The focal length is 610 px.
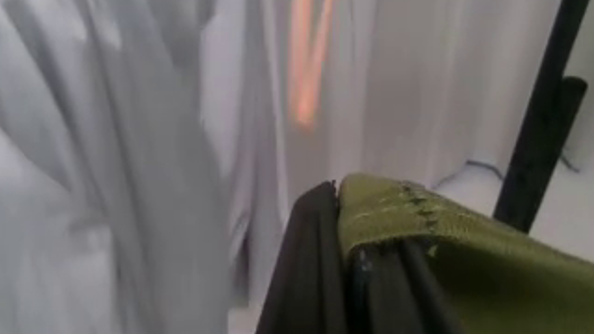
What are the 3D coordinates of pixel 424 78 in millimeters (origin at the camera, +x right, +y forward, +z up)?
(269, 1313, 185)

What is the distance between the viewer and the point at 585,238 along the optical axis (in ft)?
4.66

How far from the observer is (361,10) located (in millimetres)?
1118

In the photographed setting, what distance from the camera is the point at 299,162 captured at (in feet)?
4.19

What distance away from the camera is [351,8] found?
3.639 ft

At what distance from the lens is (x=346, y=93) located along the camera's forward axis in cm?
122.6

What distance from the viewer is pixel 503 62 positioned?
53.37 inches

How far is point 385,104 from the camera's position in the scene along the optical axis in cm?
132.7

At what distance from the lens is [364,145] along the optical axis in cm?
132.5

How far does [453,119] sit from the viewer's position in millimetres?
1408
